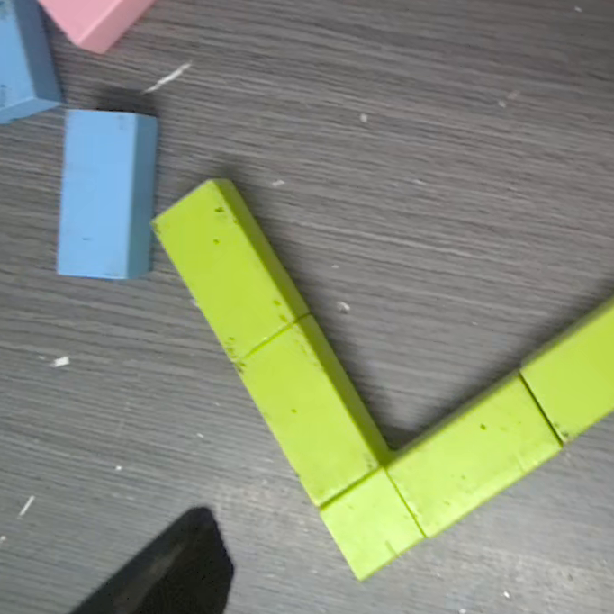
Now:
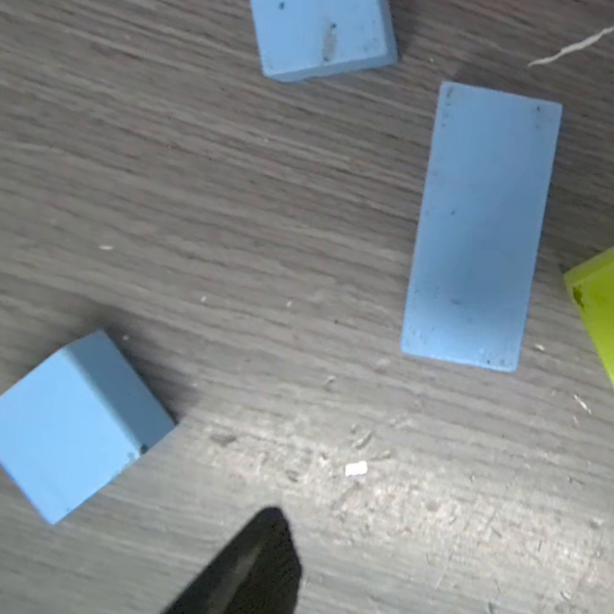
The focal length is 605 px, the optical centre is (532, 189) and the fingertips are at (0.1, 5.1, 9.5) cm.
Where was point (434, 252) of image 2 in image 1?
[70, 212]
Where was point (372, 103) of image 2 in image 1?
[51, 129]
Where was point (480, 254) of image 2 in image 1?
[98, 210]
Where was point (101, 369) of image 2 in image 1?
out of view
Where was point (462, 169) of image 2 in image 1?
[83, 161]
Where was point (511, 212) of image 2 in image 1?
[115, 183]
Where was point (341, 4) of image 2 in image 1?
[7, 74]
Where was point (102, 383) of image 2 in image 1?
out of view
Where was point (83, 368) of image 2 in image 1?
out of view
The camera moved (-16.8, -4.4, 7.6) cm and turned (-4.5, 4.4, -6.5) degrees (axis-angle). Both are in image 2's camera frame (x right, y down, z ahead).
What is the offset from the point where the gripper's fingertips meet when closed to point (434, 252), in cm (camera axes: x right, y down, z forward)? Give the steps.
Match in image 1: (70, 212)
Lens distortion: small
Without the rotation = (70, 212) rotated by (4.5, -4.4, 6.5) degrees = (-7, 106)
Parallax in x = -7 - 434 = -441 px
Pixels from centre = -7 - 532 = -539 px
Depth = (focal length * move right - pixels from centre * move ahead) / parallax = (605 * (-16.8) - (-539) * 7.6) / (-441) = (-10164 - (-4096.4)) / (-441) = -6067.6 / (-441) = 13.8 cm
Right of the camera = (x - centre x) * depth / focal length = (434 - 532) * 13.8 / 605 = -2.2 cm
Down from the camera = (y - centre y) * depth / focal length = (252 - 189) * 13.8 / 605 = 1.4 cm
Offset = (right, down, depth) - fingertips = (-2.2, 1.4, 13.8) - (0.1, 5.1, 9.5) = (-2.3, -3.7, 4.3) cm
Between the fingers? no
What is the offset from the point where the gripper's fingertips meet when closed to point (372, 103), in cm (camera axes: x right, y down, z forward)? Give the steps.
Match in image 1: (51, 129)
Lens distortion: small
Without the rotation = (51, 129) rotated by (4.5, -4.4, 6.5) degrees = (-24, 13)
Parallax in x = -24 - 372 = -396 px
Pixels from centre = -24 - 532 = -556 px
Depth = (focal length * move right - pixels from centre * move ahead) / parallax = (605 * (-16.8) - (-556) * 7.6) / (-396) = (-10164 - (-4225.6)) / (-396) = -5938.4 / (-396) = 15.0 cm
Right of the camera = (x - centre x) * depth / focal length = (372 - 532) * 15.0 / 605 = -4.0 cm
Down from the camera = (y - centre y) * depth / focal length = (103 - 189) * 15.0 / 605 = -2.1 cm
Offset = (right, down, depth) - fingertips = (-4.0, -2.1, 15.0) - (0.1, 5.1, 9.5) = (-4.1, -7.2, 5.5) cm
Between the fingers? no
